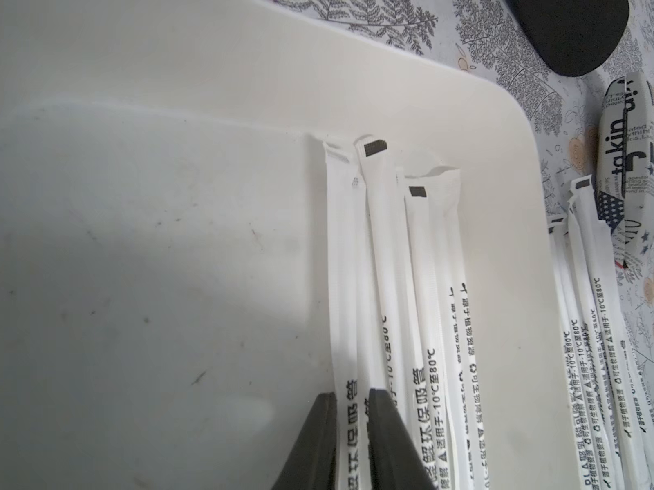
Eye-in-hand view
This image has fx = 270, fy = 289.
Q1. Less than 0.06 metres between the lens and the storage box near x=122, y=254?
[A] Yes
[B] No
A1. B

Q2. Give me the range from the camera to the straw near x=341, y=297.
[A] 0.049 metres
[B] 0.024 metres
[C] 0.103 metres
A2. C

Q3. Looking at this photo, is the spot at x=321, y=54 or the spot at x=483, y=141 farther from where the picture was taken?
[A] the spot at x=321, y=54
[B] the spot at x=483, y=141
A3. B

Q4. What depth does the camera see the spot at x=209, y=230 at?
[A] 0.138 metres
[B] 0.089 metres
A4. B

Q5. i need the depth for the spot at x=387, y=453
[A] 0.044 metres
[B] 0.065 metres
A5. B

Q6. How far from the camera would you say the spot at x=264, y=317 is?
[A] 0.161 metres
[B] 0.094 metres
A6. B

